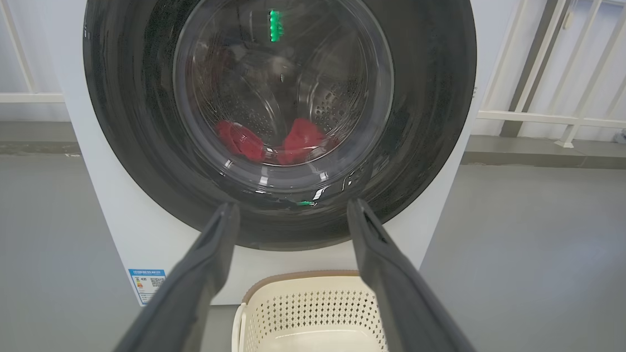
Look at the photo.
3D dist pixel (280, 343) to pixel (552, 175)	53.5in
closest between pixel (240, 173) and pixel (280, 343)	Pixel (240, 173)
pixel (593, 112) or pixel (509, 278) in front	Pixel (509, 278)
